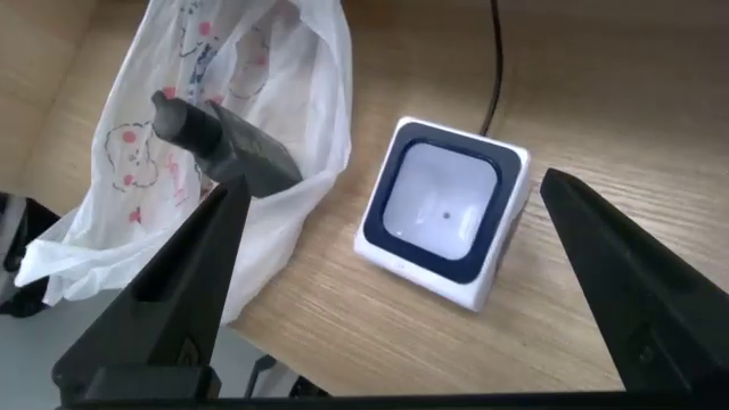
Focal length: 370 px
Can you tell how far the point at (424, 230) is from the camera (m)? Digits only.
Answer: 0.255
how far apart the point at (538, 302) and the point at (484, 197)
I need it in m. Digits only.
Answer: 0.098
Give me the depth of the point at (591, 343). I need it in m. Digits only.
Answer: 0.258
Does the point at (359, 95) or the point at (538, 302) sit farther from the camera?
Answer: point at (359, 95)
What's the depth to the point at (35, 71) (m)? Digits only.
Answer: 0.538
How far does the point at (484, 197) lie from the point of view of this shot (m)? Digits only.
Answer: 0.244
